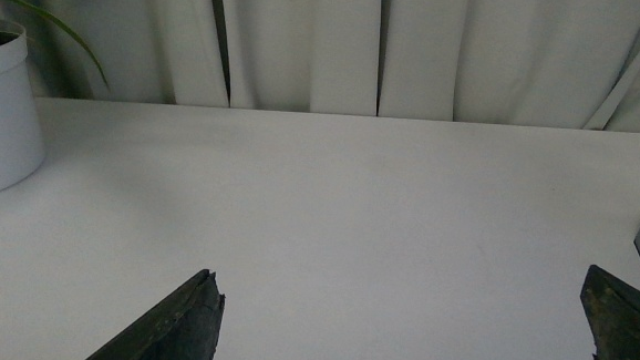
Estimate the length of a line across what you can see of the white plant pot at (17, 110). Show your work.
Physical span ≈ 14.9 cm
Opposite edges: (22, 27), (22, 180)
Span in the image = 180 - 27 = 153 px
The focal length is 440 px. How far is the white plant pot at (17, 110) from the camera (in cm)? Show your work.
Depth = focal length · physical span / span in the image = 440 · 14.9 / 153 = 42.8 cm
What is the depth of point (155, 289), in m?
0.352
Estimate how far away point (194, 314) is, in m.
0.086
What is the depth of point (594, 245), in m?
0.422
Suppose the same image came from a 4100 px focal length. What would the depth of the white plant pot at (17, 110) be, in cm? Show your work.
Depth = focal length · physical span / span in the image = 4100 · 14.9 / 153 = 399.3 cm
